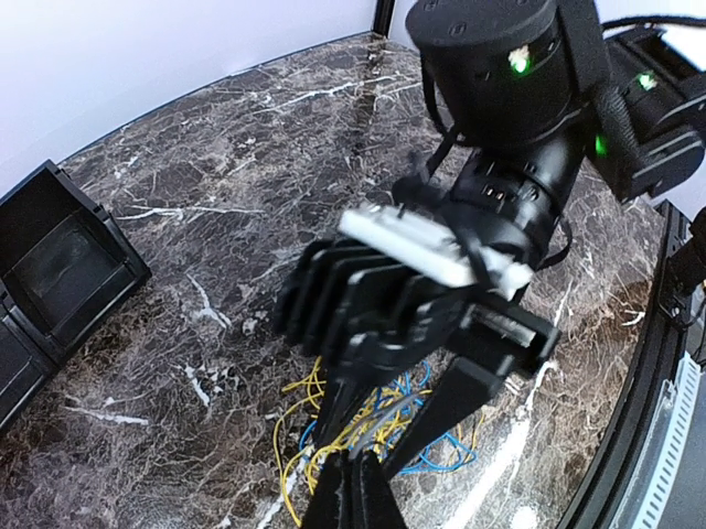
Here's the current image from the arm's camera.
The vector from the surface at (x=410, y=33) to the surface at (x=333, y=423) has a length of 0.17 m.
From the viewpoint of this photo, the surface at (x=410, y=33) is 0.12 m away.
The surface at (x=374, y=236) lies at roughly 0.09 m from the camera.
